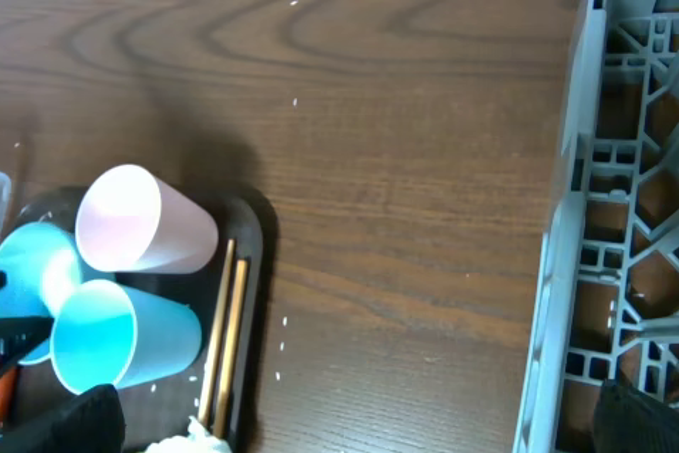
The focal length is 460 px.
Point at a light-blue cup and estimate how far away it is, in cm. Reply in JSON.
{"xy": [156, 334], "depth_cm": 32.3}
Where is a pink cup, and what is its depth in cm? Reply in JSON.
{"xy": [147, 232], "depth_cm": 32.0}
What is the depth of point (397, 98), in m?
0.366
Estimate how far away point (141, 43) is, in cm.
47.6
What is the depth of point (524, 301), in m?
0.306
